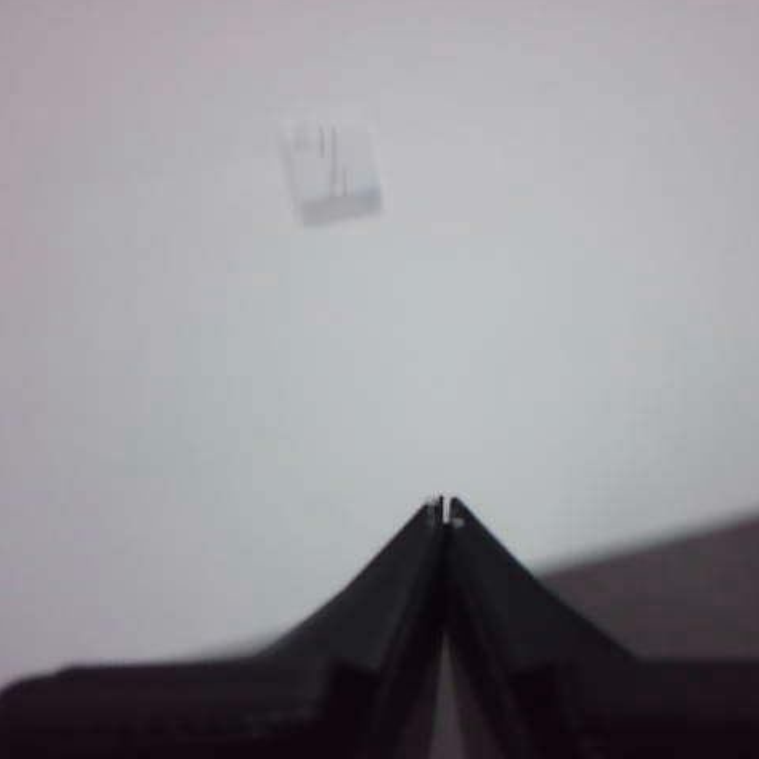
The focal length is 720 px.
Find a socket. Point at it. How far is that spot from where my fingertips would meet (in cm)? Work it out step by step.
Where the fingertips would meet: pixel (442, 523), depth ≈ 13.3 cm
Socket: pixel (331, 170), depth ≈ 75.0 cm
Forward = object depth - fingertip depth = 75.0 - 13.3 = 61.7 cm
Right of the fingertips ≈ -11.5 cm
Down from the fingertips ≈ -24.1 cm
Total distance = √(forward² + right² + down²) = √(61.7² + (-11.5)² + (-24.1)²) = 67.2 cm
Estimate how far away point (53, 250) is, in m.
0.72
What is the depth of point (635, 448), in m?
0.87
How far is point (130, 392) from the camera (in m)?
0.75
